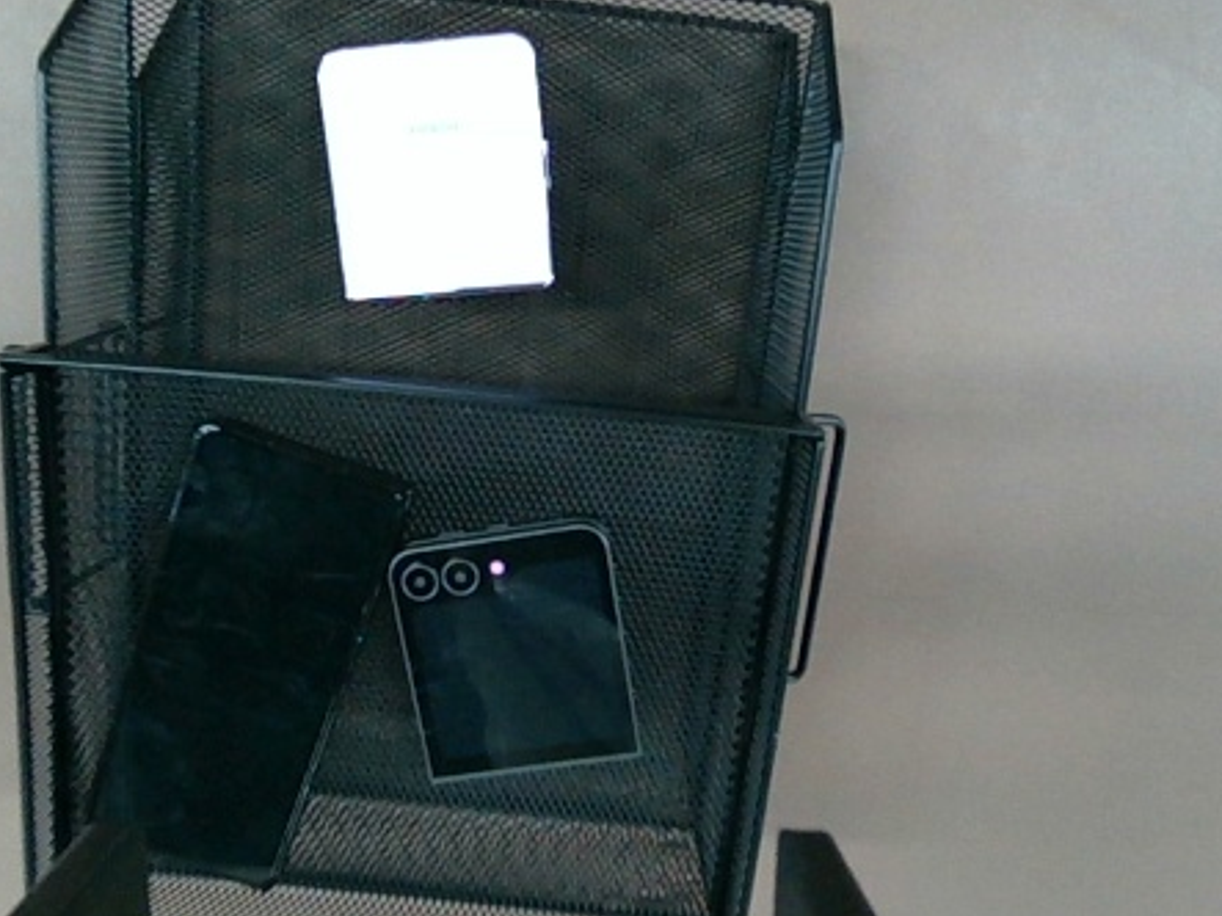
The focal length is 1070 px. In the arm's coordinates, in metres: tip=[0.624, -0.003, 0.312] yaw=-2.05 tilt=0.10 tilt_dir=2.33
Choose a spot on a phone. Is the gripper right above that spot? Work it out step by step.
Phone: at (508, 613)
Spot straight below the gripper: (520, 539)
Error right in the picture ~ -0.004 m
Error up in the picture ~ -0.025 m
Picture right, in the arm's axes = (cos(yaw), sin(yaw)) = (cos(-2.05), sin(-2.05)) = (-0.461, -0.887)
Picture up, in the arm's axes = (-sin(yaw), cos(yaw)) = (0.887, -0.461)
Move = error right * picture right + error up * picture up = -0.004 * (-0.461, -0.887) + (-0.025) * (0.887, -0.461) = (-0.020, 0.015) m
Goal = tip + move = (0.624, -0.003) + (-0.020, 0.015) = (0.604, 0.012) m
Distance to move = sqrt((-0.020)**2 + 0.015**2) = 0.025 m
Lined up (within 0.02 m)? 0.025 >= 0.02, so no
